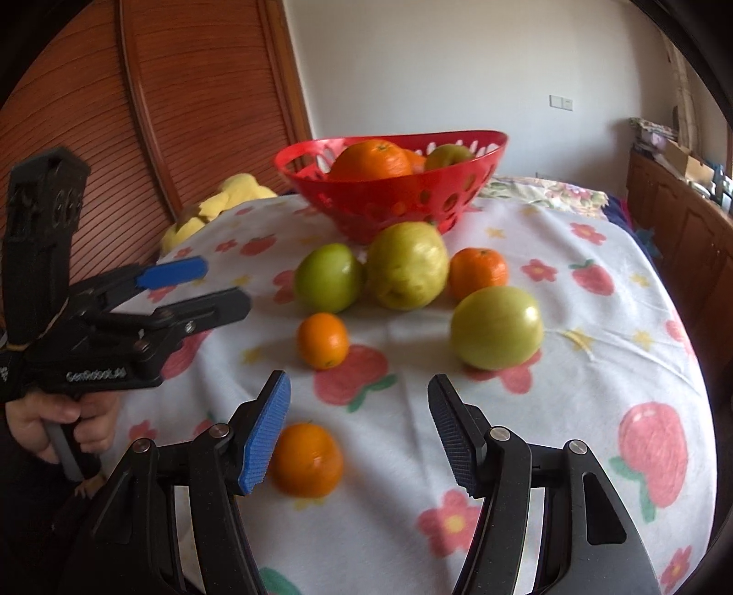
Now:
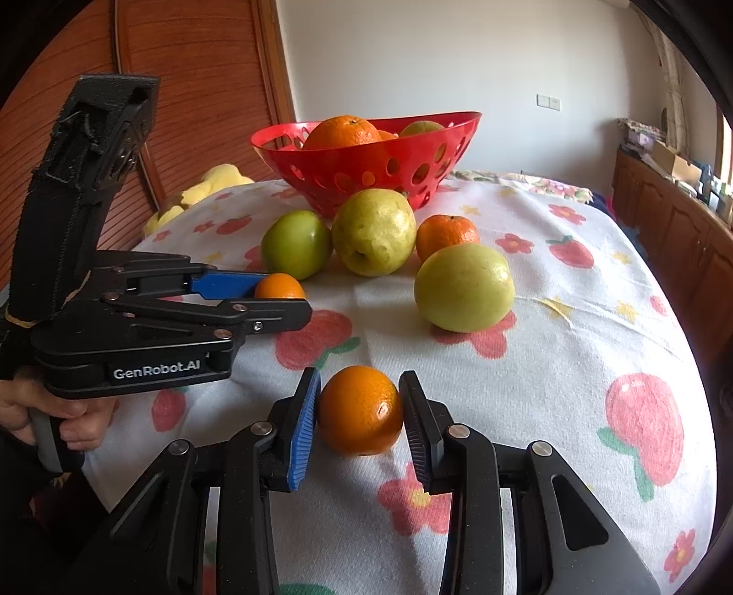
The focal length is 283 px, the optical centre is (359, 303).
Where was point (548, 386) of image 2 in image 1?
[568, 419]
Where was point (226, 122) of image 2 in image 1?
[240, 130]
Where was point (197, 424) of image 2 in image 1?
hidden
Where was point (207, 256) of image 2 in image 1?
[233, 279]
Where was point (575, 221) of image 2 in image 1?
[596, 241]
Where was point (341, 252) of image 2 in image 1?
[376, 290]
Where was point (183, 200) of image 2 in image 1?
[202, 212]
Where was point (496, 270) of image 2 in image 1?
[527, 315]
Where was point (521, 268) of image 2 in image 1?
[546, 298]
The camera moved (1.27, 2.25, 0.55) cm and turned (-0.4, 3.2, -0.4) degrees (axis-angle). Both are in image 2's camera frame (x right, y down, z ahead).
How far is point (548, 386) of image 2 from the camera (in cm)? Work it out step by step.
Same point in image 1: (568, 419)
Lens distortion: too large to triangulate
Estimated depth ≈ 11.9 cm
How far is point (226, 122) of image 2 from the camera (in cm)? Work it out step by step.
Same point in image 1: (240, 130)
Lens distortion: too large to triangulate
Estimated depth ≈ 85.1 cm
